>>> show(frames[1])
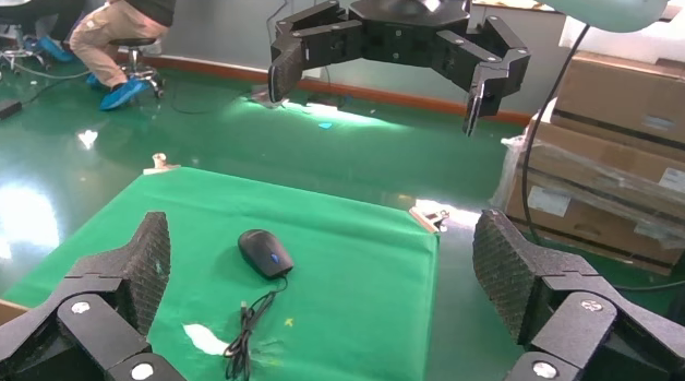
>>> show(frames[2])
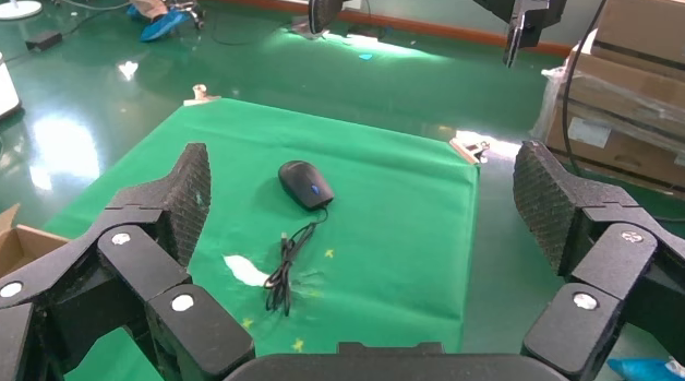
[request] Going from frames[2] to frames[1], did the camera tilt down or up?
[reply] Up.
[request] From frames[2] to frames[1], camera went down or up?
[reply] Up.
